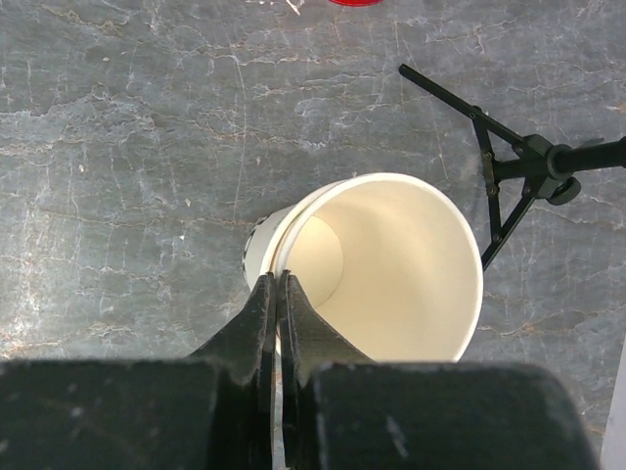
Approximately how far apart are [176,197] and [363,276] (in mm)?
148

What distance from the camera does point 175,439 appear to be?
3.0cm

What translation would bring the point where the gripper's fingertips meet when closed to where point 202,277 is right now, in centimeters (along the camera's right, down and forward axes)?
(-6.6, 1.3, 14.5)

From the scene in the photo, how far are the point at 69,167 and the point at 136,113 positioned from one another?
0.06 metres

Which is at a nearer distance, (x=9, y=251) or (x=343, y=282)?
(x=343, y=282)

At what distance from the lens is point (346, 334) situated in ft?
0.67

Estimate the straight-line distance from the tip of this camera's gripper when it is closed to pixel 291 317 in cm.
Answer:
4.9

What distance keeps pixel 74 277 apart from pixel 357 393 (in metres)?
0.29

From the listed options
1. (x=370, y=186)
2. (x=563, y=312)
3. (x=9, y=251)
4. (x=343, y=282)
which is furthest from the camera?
(x=563, y=312)

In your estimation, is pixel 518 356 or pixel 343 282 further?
pixel 518 356

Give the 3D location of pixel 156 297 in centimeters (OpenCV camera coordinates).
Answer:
(-10.8, 4.3, 28.6)

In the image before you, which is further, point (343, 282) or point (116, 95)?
point (116, 95)

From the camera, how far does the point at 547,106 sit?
1.189ft

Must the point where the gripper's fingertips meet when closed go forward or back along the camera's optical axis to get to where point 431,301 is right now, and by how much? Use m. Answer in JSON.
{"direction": "forward", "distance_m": 0.035}

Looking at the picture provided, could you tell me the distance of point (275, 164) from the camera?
0.30m

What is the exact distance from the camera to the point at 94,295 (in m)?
0.28

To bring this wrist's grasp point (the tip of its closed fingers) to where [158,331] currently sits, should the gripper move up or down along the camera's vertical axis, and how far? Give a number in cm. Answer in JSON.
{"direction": "down", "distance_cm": 5.0}

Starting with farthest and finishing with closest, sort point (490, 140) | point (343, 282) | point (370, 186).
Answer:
1. point (490, 140)
2. point (343, 282)
3. point (370, 186)

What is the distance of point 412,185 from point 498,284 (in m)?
0.23

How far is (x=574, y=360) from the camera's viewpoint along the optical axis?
380 mm

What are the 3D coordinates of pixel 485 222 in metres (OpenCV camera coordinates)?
(0.139, -0.010, 0.351)

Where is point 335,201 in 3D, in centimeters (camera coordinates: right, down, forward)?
(1.0, -1.6, 19.7)

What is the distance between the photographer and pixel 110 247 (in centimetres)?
27.7

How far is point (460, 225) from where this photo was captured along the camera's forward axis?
0.558 ft

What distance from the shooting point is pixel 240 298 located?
0.30 metres

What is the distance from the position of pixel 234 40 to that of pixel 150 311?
0.651ft

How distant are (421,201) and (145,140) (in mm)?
197
